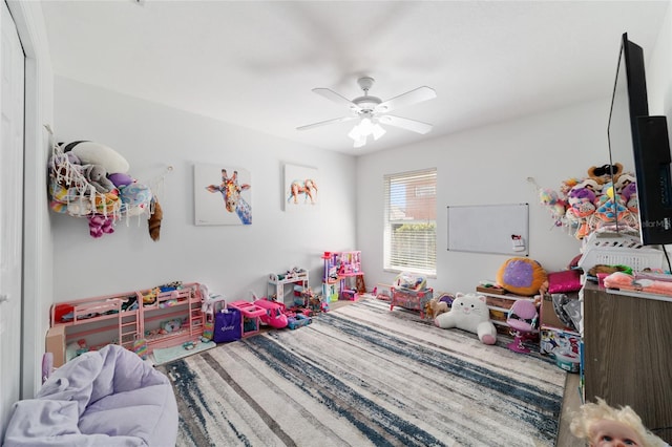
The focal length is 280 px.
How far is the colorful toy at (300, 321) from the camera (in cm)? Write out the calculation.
Endpoints: (286, 326), (311, 319)
Real size ≈ 29.4 cm
Size in the image = √((311 − 286)² + (326 − 319)²) = 26 px
Depth = focal length × real size / size in the image = 280 × 29.4 / 26 = 316.6 cm
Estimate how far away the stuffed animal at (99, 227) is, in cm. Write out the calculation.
Endpoints: (88, 226), (114, 226)
Real size ≈ 21.2 cm
Size in the image = 114 − 88 = 26 px
Depth = focal length × real size / size in the image = 280 × 21.2 / 26 = 228.3 cm
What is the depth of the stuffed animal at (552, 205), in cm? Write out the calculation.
Endpoints: (541, 188), (564, 224)
Real size ≈ 40.1 cm
Size in the image = √((564 − 541)² + (224 − 188)²) = 43 px
Depth = focal length × real size / size in the image = 280 × 40.1 / 43 = 261.1 cm
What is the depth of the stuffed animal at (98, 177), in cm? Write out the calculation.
Endpoints: (87, 164), (107, 192)
Real size ≈ 24.7 cm
Size in the image = √((107 − 87)² + (192 − 164)²) = 34 px
Depth = focal length × real size / size in the image = 280 × 24.7 / 34 = 203.4 cm
